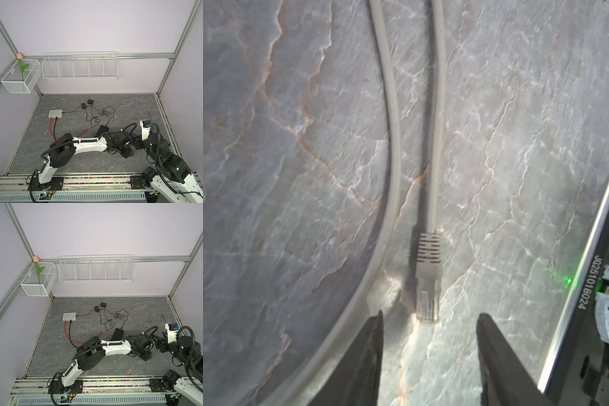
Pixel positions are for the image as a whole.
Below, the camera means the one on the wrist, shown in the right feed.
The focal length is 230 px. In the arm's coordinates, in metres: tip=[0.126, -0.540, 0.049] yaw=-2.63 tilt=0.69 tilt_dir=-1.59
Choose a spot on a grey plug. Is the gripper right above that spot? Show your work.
Grey plug: at (427, 277)
Spot straight below the gripper: (400, 308)
Gap right in the image: about 0.013 m
Gap up in the image: about 0.015 m
Image right, in the arm's axes = (cos(yaw), sin(yaw)) = (cos(-2.63), sin(-2.63)) = (-0.872, -0.490)
Image up, in the arm's axes = (-sin(yaw), cos(yaw)) = (0.490, -0.872)
Move = gap right * image right + gap up * image up = 0.013 * (-0.872, -0.490) + 0.015 * (0.490, -0.872) = (-0.004, -0.019) m
Target = tip + move = (0.126, -0.540) + (-0.004, -0.019) = (0.122, -0.559) m
Distance to move = sqrt((-0.004)^2 + (-0.019)^2) = 0.019 m
Lined up (within 0.02 m)? 0.019 < 0.02, so yes
